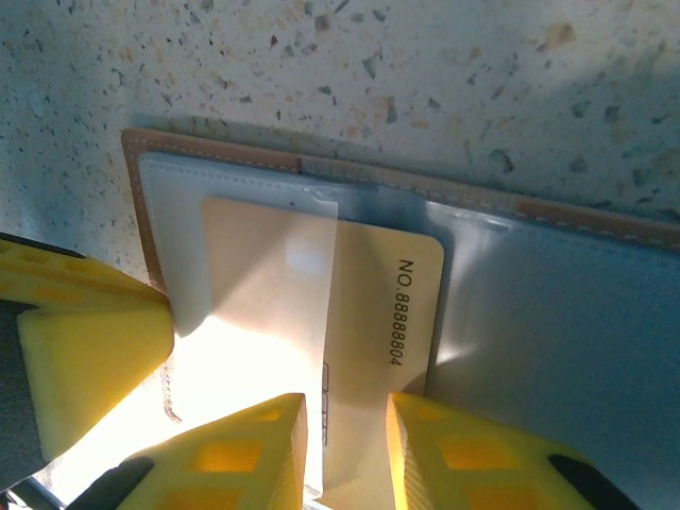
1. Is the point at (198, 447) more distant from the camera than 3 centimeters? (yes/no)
yes
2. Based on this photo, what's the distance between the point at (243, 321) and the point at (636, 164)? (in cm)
8.8 centimeters
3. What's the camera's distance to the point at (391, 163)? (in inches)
3.2 inches
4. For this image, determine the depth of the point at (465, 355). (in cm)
8.0 centimeters
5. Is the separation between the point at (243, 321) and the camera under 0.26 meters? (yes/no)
yes
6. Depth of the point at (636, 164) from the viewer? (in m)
0.061 meters
